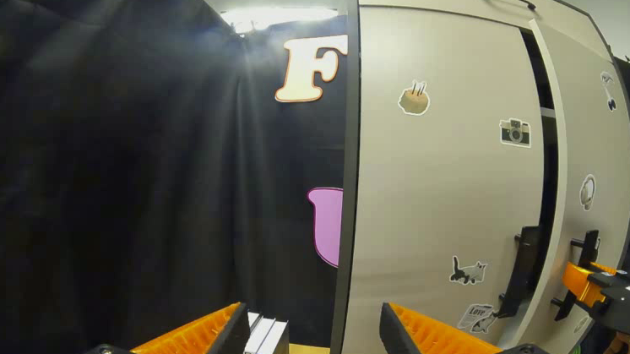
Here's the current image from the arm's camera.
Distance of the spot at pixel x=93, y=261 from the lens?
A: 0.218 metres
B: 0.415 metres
B
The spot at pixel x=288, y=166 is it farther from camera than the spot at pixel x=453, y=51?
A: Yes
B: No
A
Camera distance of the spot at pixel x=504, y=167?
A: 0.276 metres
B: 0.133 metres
A
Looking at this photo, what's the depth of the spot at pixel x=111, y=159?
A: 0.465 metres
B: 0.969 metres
A
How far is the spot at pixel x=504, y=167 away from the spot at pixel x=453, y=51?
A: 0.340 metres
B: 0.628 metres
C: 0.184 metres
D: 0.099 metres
C
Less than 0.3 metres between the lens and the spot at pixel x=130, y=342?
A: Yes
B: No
B
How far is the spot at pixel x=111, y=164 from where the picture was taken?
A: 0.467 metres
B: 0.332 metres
A
